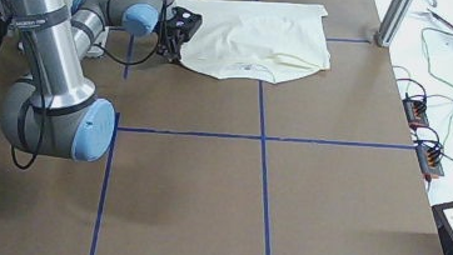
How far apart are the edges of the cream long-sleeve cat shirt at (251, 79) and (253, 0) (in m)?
0.32
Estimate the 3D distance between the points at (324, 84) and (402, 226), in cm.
46.4
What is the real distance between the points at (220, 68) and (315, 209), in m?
0.51
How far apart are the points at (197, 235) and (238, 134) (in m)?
0.32
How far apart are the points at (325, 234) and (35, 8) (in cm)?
79.3
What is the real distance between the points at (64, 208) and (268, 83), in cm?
67.5
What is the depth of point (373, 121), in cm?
126.5
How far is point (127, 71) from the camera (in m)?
1.37
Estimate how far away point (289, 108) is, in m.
1.29
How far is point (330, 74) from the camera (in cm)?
136.7
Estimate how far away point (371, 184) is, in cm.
115.5
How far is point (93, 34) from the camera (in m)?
1.08
